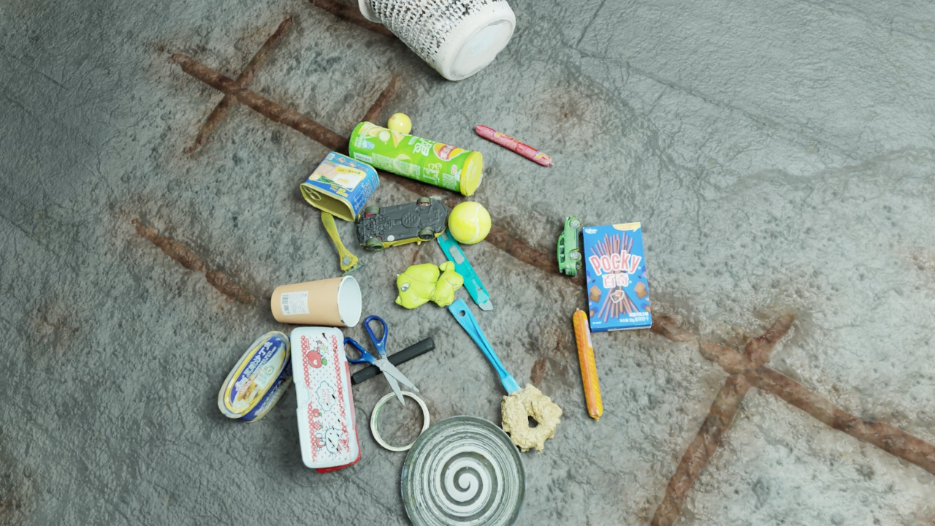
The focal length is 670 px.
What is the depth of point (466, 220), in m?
0.99
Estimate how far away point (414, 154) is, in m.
1.04
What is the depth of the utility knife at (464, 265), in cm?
103.2
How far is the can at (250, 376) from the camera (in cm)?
102.2
